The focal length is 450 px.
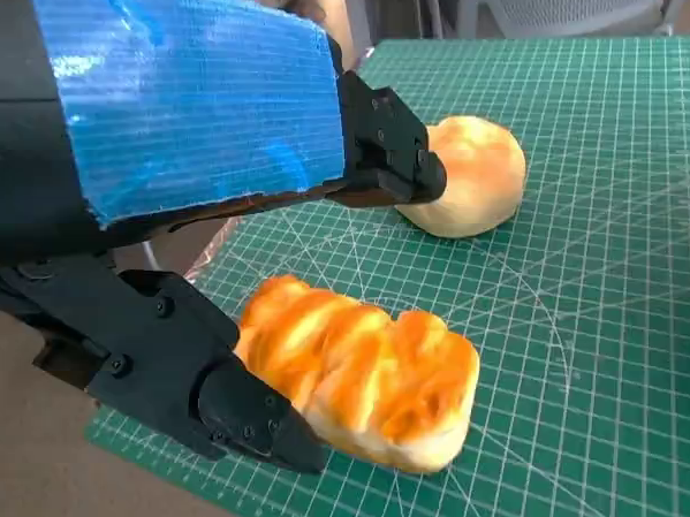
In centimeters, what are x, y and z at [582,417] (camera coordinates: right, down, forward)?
(9.7, 6.5, 18.2)

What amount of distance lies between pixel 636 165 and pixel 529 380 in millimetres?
165

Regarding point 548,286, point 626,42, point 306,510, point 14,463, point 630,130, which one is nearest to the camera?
point 306,510

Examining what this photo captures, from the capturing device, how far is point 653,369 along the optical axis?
18.9 centimetres

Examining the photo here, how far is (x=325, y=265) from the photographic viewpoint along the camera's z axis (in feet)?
0.870

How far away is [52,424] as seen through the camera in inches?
41.56

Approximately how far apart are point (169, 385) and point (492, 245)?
0.673 ft

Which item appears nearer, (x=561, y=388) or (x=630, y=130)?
(x=561, y=388)

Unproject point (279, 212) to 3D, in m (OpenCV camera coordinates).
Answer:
(-0.044, -0.031, 0.305)

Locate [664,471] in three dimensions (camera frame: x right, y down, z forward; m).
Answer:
(0.117, 0.078, 0.164)

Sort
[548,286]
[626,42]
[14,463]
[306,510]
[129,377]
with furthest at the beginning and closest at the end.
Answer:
[14,463] > [626,42] > [548,286] > [306,510] > [129,377]

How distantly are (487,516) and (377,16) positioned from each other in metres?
1.413

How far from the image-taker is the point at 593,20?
0.883 metres

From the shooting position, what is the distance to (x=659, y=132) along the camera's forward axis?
0.288 m

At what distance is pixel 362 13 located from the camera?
1307 millimetres

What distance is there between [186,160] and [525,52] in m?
0.411

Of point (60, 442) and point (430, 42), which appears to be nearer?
point (430, 42)

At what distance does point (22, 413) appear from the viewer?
3.594 feet

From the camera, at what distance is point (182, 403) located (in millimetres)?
85

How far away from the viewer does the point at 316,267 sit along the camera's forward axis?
0.265 meters

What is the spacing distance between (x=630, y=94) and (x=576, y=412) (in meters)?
0.253

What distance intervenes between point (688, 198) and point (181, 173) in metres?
0.282
